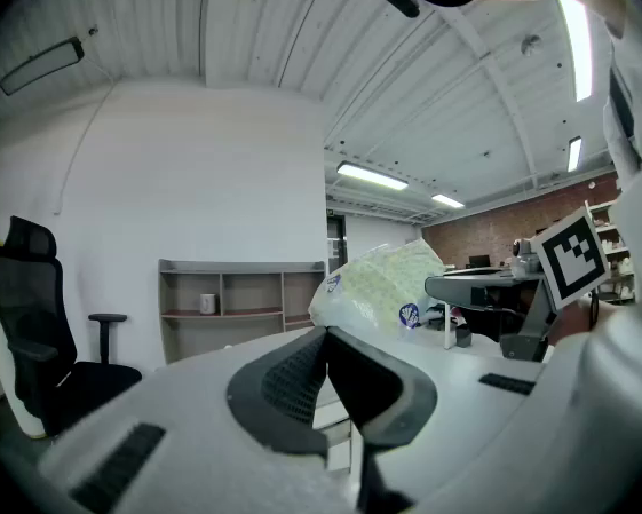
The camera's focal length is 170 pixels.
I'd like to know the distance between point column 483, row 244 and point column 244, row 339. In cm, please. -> 529.2 cm
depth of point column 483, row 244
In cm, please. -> 342.8 cm
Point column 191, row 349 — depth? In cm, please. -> 74.4 cm
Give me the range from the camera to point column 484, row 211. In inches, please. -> 129.9 in
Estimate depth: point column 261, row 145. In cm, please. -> 99.4 cm
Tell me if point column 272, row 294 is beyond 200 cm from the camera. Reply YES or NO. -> NO
